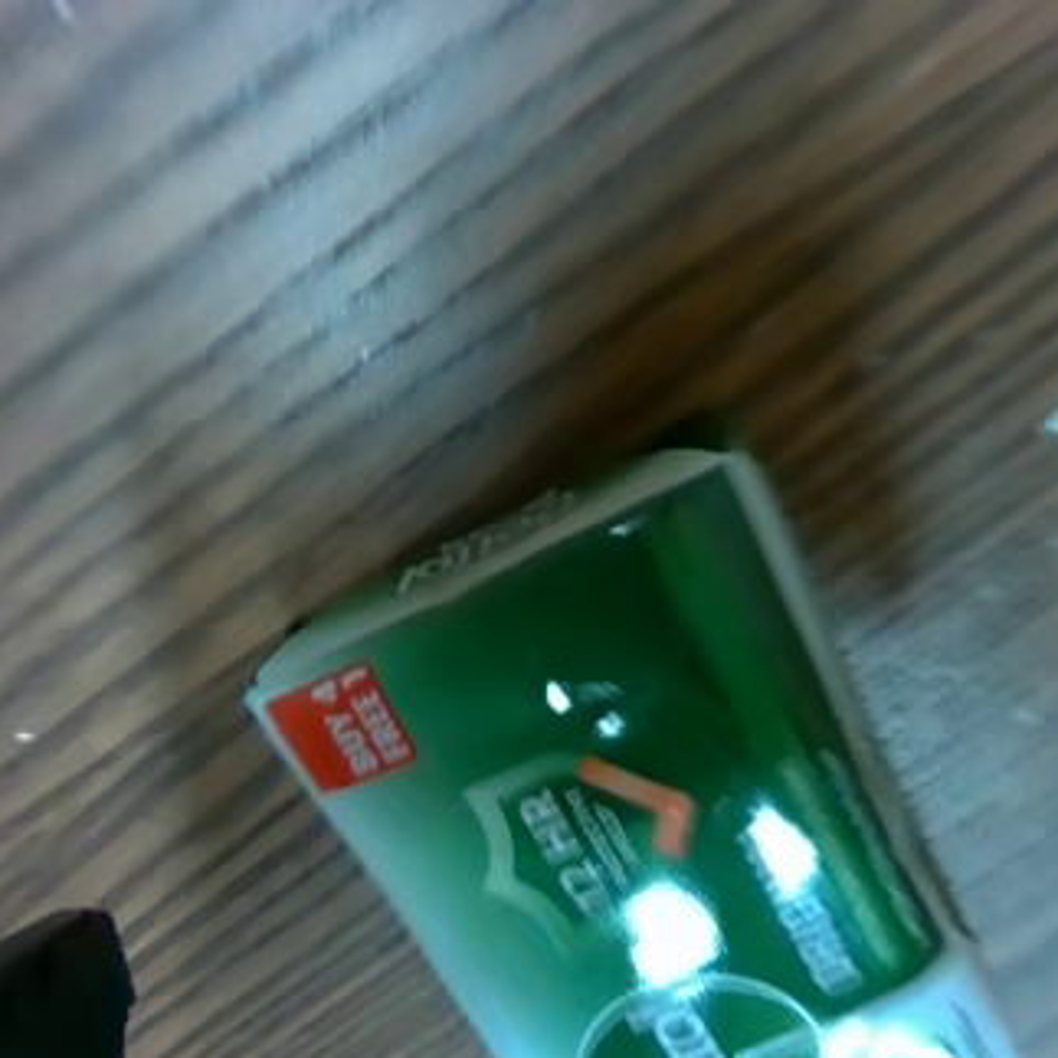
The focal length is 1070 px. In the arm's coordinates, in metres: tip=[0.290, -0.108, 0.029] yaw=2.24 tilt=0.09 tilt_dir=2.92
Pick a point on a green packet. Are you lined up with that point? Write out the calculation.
Green packet: pixel (565, 725)
Spot straight below the gripper: (608, 910)
Offset right in the image ≈ -0.004 m
Offset up in the image ≈ 0.020 m
Image right, in the arm's axes = (cos(yaw), sin(yaw)) = (cos(2.24), sin(2.24)) = (-0.620, 0.784)
Image up, in the arm's axes = (-sin(yaw), cos(yaw)) = (-0.784, -0.620)
Move = offset right × image right + offset up × image up = -0.004 × (-0.620, 0.784) + 0.020 × (-0.784, -0.620) = (-0.013, -0.016) m
Goal = tip + move = (0.290, -0.108) + (-0.013, -0.016) = (0.277, -0.124) m
Distance to move = √((-0.013)² + (-0.016)²) = 0.021 m
Lined up (within 0.02 m)? 0.021 ≥ 0.02, so no
